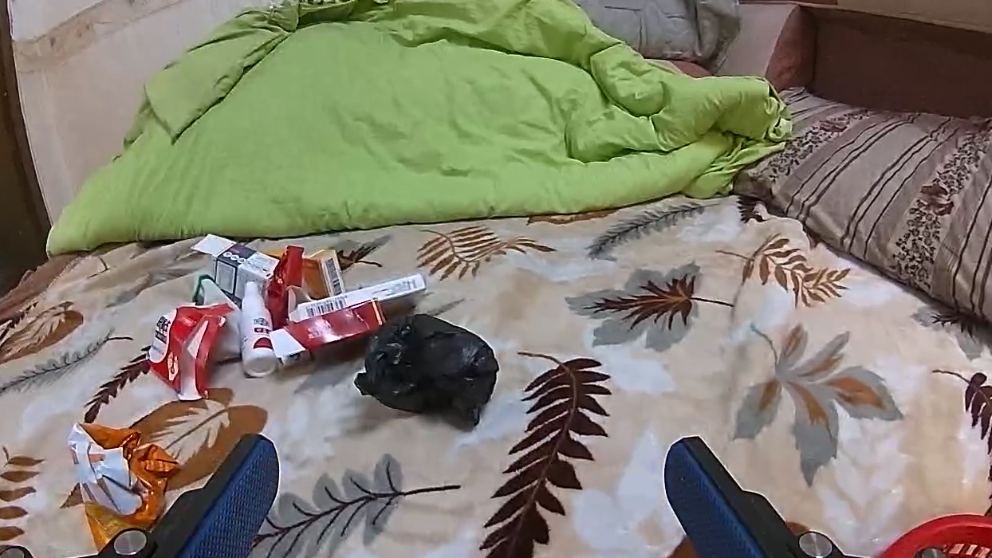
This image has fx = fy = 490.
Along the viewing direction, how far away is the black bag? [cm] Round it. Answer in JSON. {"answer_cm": 28}
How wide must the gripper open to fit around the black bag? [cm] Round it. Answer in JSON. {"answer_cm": 8}
